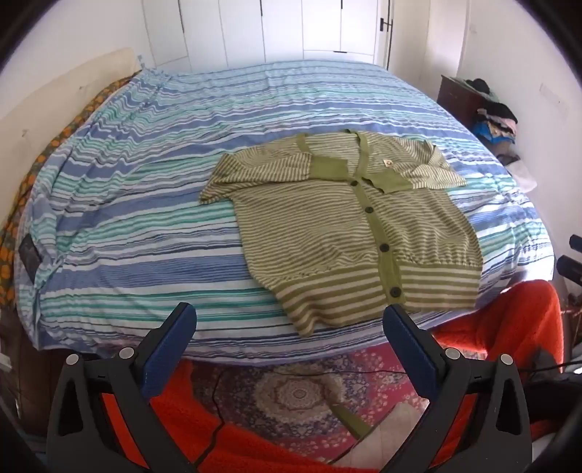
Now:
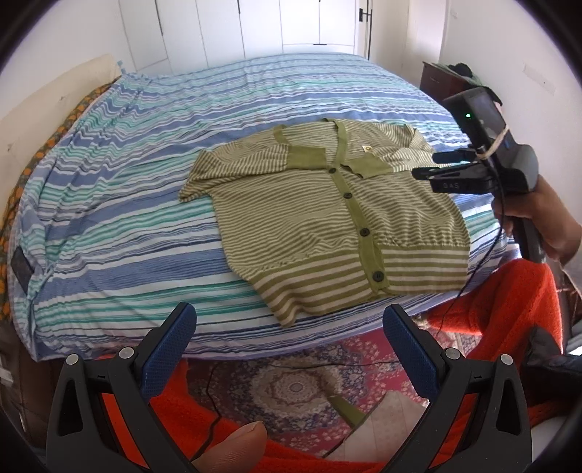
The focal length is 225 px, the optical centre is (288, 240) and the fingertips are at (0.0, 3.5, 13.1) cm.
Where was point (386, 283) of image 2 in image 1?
[402, 299]
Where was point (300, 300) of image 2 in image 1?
[320, 311]
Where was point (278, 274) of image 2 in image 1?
[301, 285]
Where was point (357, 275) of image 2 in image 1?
[376, 290]
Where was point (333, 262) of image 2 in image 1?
[354, 276]
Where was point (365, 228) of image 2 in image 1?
[385, 244]
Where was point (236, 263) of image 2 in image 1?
[257, 271]
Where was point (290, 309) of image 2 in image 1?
[310, 320]
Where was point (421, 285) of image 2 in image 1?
[435, 303]
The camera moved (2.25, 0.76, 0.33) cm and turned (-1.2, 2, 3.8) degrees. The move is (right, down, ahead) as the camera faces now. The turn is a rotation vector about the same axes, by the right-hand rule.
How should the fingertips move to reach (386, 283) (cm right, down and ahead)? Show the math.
Same point in image 1: (402, 299)
Lens distortion: too large to triangulate
Depth by eye ≈ 28.8 cm
Right of the camera ≈ 13.6 cm
Down from the camera ≈ 6.1 cm
From the fingertips = (right, down, depth) - fingertips = (13.6, 6.1, 28.8) - (0.0, 3.5, 13.1) = (13.6, 2.6, 15.7) cm
If I closed now, would that point be between the fingertips? no
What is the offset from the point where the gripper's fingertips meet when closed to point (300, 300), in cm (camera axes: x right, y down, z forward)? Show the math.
Same point in image 1: (320, 311)
Lens distortion: too large to triangulate
Depth by eye ≈ 28.1 cm
Right of the camera ≈ 1.6 cm
Down from the camera ≈ 7.7 cm
From the fingertips = (right, down, depth) - fingertips = (1.6, 7.7, 28.1) - (0.0, 3.5, 13.1) = (1.6, 4.2, 15.0) cm
If I closed now, would that point be between the fingertips? no
